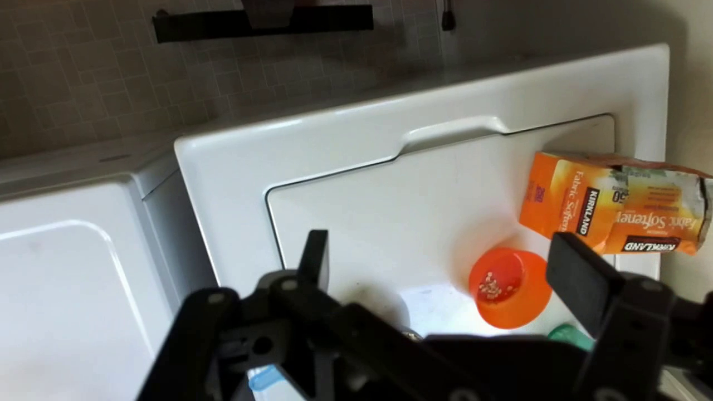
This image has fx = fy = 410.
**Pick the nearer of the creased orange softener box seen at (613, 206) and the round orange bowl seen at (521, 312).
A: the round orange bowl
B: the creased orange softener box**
B

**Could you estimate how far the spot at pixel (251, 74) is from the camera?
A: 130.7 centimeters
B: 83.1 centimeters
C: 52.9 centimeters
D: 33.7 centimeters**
A

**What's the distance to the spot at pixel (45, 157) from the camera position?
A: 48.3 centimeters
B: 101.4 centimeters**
B

